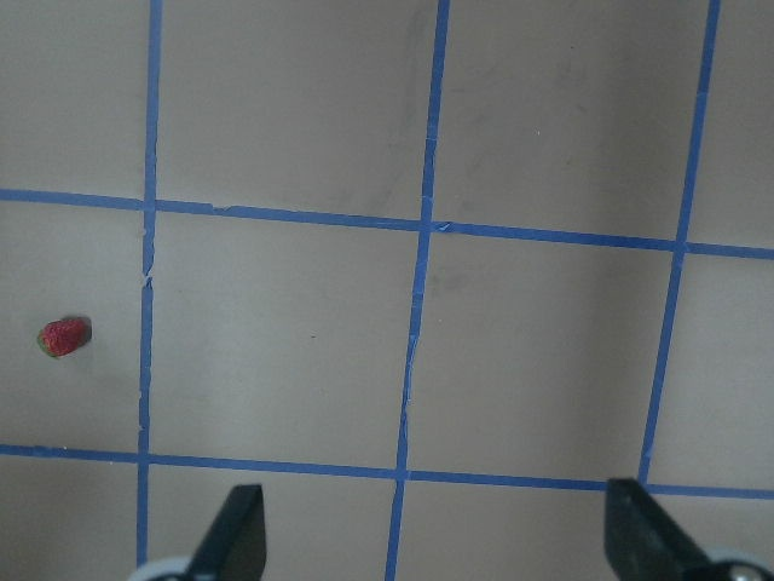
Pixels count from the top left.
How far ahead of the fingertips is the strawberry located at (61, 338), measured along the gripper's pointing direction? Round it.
Approx. 0.32 m
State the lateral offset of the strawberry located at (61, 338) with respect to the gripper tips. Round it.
0.30 m to the left
